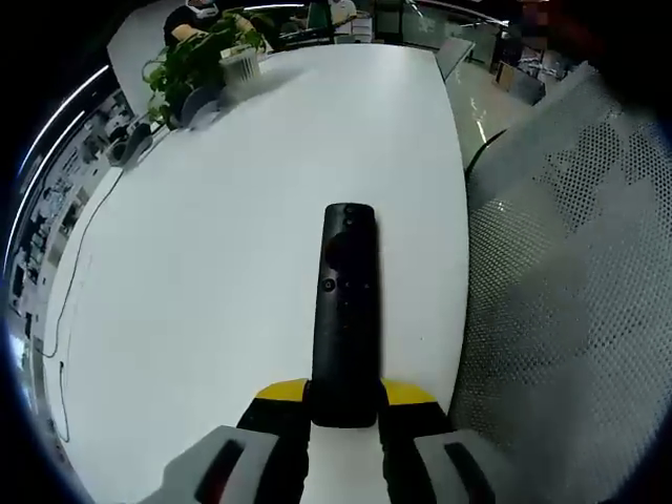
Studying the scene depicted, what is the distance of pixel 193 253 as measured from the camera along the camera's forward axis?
17.3 centimetres

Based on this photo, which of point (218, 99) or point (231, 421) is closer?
point (231, 421)

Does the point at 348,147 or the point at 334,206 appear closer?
the point at 334,206

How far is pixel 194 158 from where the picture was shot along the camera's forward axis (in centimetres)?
25.4

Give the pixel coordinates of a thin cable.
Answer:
[72,277]

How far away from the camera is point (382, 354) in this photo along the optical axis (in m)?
0.13

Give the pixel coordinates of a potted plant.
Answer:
(193, 69)

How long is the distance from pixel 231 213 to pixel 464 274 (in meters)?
0.21

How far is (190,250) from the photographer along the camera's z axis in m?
0.17

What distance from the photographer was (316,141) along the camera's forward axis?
230 mm

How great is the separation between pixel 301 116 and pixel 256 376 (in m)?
0.33

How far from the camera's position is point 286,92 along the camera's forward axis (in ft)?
1.09

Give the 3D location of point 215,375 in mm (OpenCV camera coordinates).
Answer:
(-95, 77, 127)

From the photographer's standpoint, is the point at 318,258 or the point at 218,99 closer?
the point at 318,258

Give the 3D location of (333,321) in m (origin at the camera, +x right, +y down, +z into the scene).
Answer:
(-0.008, 0.029, 0.121)

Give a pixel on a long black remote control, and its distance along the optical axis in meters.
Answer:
[347, 305], 0.125 meters

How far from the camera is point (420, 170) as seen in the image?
19.8 cm

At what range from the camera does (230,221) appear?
0.18 metres

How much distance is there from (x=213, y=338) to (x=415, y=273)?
0.16 metres

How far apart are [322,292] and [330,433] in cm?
9.0

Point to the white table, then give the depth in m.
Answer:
(210, 263), 0.167 m
